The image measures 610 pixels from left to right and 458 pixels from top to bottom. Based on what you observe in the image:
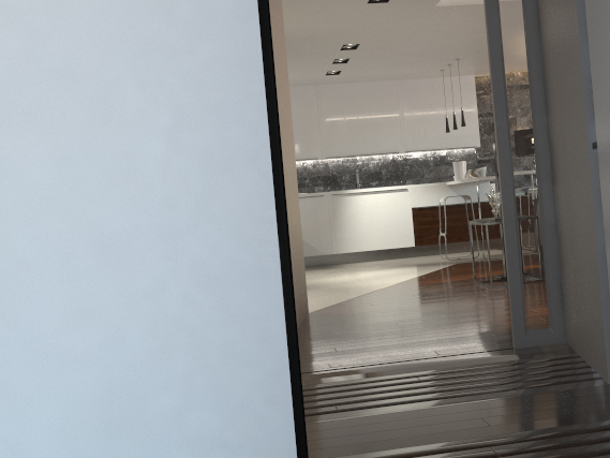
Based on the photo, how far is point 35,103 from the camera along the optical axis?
247cm

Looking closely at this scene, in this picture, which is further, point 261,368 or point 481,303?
point 481,303

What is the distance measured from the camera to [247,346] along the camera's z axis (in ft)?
8.23

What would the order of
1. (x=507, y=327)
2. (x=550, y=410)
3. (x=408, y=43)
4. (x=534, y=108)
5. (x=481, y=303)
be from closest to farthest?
1. (x=550, y=410)
2. (x=534, y=108)
3. (x=507, y=327)
4. (x=481, y=303)
5. (x=408, y=43)

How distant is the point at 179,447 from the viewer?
2.50m

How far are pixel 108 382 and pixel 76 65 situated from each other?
2.64 feet

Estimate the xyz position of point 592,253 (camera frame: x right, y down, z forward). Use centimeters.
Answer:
(119, 10, 382)

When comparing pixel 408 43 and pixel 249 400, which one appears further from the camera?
pixel 408 43

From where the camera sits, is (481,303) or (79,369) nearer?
(79,369)

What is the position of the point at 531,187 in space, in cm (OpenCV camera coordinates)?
(117, -22, 480)

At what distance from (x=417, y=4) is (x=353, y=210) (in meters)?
5.03

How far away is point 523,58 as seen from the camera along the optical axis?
4784mm

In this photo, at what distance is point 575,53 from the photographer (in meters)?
3.81

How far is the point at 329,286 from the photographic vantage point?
375 inches

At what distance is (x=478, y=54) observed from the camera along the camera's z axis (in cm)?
1127

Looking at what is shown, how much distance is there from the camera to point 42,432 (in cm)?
248

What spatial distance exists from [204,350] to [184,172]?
463mm

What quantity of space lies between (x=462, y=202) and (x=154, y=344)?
10.8 meters

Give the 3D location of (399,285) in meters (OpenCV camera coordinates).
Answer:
(0.90, 0.54, 8.94)

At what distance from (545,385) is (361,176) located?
981 centimetres

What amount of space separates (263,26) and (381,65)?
939cm

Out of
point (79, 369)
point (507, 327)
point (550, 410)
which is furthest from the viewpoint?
point (507, 327)

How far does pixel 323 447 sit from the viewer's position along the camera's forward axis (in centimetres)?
325
